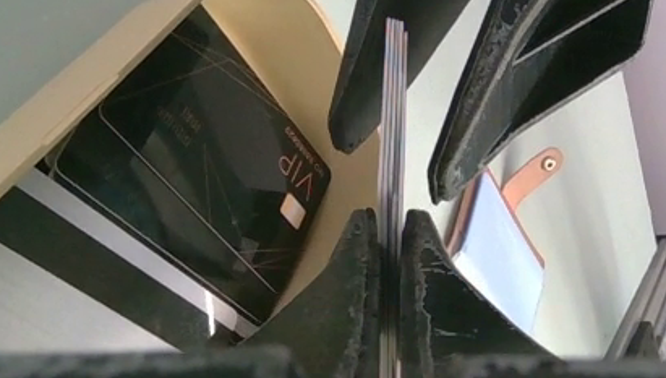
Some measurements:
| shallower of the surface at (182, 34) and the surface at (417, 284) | The surface at (417, 284). |
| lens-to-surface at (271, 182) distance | 0.24 meters. |
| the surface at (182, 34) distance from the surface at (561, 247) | 0.39 meters. |
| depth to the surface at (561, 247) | 0.52 meters. |
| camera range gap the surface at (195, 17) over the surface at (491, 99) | 0.05 meters. |
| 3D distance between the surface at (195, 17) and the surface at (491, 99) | 0.10 meters. |
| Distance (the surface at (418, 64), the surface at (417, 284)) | 0.11 meters. |
